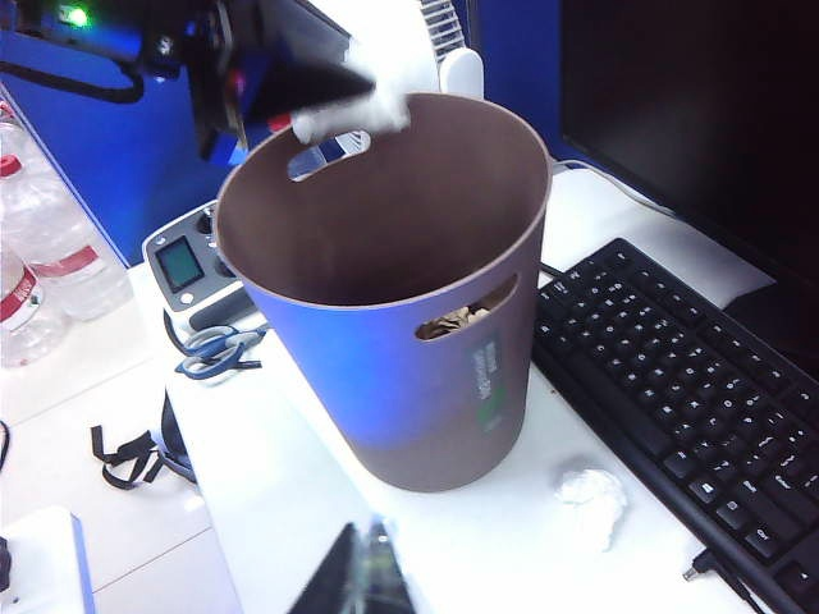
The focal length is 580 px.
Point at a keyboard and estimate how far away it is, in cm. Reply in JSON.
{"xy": [700, 408], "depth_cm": 46.2}
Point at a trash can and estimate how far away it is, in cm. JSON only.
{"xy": [411, 230], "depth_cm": 48.4}
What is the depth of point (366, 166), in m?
0.438
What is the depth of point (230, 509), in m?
0.551
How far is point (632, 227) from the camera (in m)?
0.652
